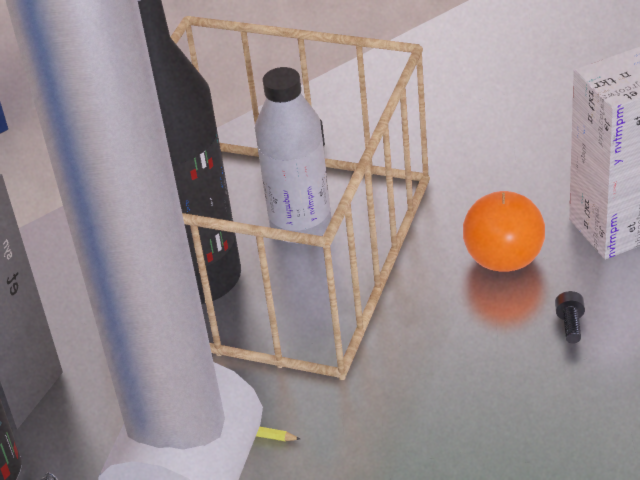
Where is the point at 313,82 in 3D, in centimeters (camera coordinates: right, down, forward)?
(-0.6, -15.2, 144.8)

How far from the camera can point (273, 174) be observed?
1236 millimetres

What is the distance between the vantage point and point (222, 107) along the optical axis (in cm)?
283.7

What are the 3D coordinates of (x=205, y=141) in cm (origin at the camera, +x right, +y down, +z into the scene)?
(-8.7, -7.5, 114.3)

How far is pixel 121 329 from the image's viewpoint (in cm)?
82.8

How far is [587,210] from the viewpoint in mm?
1232

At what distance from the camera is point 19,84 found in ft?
9.68

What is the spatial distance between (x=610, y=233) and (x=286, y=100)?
28.3 cm

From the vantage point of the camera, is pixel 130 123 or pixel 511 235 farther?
pixel 511 235

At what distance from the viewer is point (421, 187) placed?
4.290 ft

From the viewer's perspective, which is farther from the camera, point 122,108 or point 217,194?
point 217,194

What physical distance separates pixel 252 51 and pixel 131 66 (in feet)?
7.41

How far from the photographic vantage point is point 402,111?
1.21 metres

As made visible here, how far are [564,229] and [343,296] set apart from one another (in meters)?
0.20

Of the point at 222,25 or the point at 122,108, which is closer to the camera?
the point at 122,108

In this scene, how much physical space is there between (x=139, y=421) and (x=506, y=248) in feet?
1.36

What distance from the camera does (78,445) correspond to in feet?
3.74
